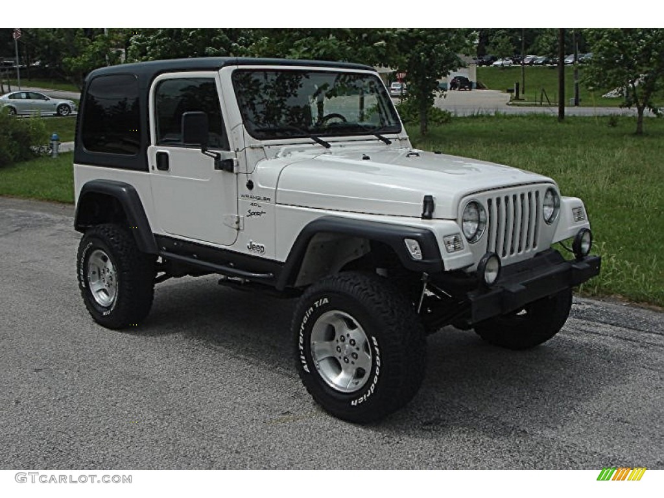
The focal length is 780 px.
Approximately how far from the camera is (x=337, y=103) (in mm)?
5707

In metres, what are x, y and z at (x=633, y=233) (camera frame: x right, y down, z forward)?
(3.46, -0.17, 8.96)

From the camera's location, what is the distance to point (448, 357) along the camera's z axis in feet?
18.5

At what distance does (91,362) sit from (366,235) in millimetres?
2437

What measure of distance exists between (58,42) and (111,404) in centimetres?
3416

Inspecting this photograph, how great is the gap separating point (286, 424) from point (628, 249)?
517 centimetres

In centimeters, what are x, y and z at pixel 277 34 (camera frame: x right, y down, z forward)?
(-87, -341, 1242)

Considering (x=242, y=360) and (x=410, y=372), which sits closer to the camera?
(x=410, y=372)

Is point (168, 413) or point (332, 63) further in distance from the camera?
point (332, 63)

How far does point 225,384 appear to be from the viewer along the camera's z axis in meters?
5.13

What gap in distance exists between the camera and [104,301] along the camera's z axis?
6.49 metres

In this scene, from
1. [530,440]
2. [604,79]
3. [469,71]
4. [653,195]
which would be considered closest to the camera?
[530,440]

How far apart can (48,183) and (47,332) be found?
10.9 meters

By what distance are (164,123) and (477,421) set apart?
310 centimetres

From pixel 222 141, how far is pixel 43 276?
13.0 feet

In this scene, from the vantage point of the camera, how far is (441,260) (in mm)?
4121

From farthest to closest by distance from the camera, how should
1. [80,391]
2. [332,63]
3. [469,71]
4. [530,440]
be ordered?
[469,71]
[332,63]
[80,391]
[530,440]

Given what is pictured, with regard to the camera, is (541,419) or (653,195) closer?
(541,419)

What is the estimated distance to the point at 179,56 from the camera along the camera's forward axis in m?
14.8

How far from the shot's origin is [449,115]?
96.4ft

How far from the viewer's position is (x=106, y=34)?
23.7 m

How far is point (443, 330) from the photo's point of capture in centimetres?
632

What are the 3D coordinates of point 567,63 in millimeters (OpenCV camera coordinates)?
(20745, -16294, 68875)
